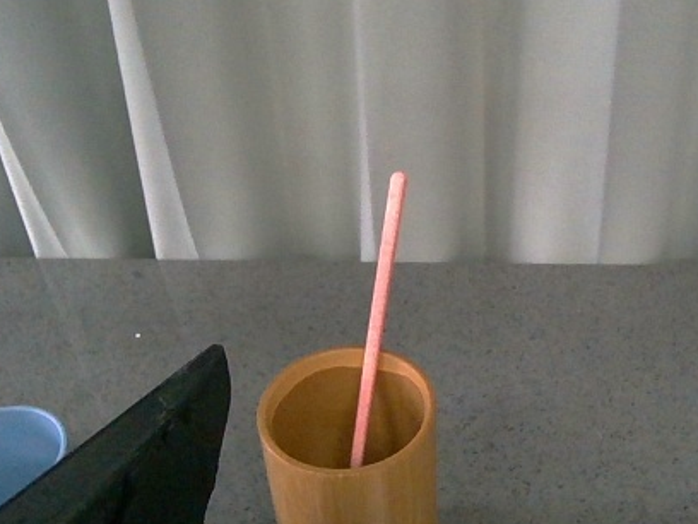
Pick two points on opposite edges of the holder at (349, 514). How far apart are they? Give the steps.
Actual size: about 7.6 cm
Edge pixels: (270, 482), (436, 480)
Size in the image = sqrt((436 - 270)^2 + (482 - 480)^2) = 166 px
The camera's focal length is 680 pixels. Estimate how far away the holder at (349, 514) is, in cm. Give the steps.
Depth = focal length * actual size / size in the image = 680 * 7.6 / 166 = 31.1 cm
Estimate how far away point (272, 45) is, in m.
0.582
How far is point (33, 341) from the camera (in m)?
0.559
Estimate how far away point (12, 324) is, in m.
0.576
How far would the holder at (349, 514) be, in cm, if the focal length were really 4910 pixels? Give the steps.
Depth = focal length * actual size / size in the image = 4910 * 7.6 / 166 = 224.8 cm
